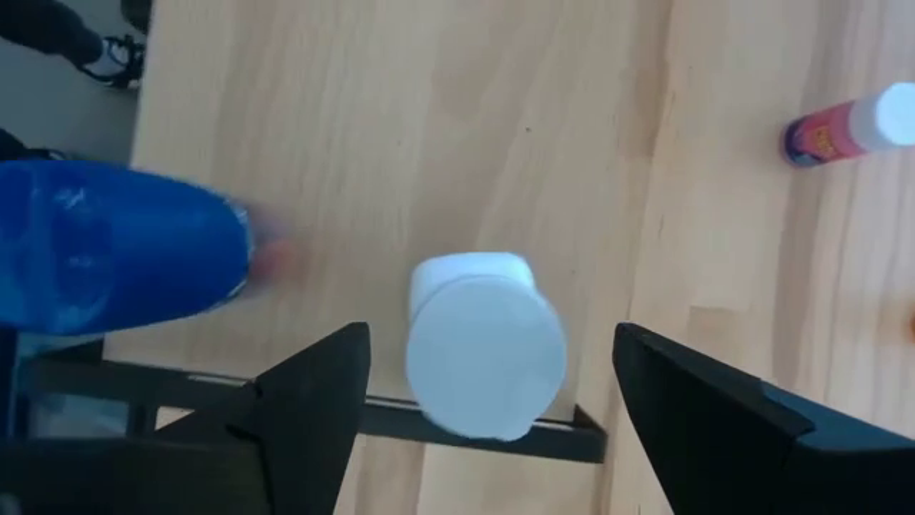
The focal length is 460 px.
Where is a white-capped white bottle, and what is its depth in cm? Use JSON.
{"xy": [483, 355], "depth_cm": 11.0}
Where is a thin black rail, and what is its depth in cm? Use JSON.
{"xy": [391, 419], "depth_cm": 15.9}
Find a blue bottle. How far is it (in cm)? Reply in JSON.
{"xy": [123, 265], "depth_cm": 9.8}
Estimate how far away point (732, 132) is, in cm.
35.0
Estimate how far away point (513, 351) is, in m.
0.111
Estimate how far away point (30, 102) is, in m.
1.062
